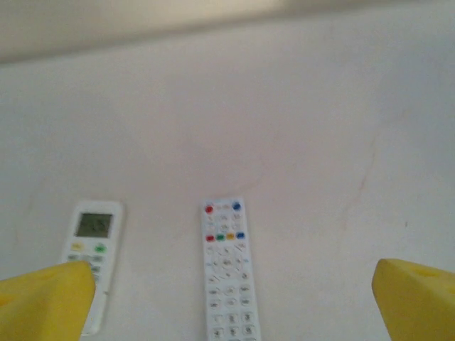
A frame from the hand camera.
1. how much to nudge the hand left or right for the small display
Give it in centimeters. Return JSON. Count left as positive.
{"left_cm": 15.5}
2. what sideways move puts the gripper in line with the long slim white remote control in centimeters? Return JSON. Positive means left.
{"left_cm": 0.3}
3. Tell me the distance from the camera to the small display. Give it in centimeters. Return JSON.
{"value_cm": 31.8}
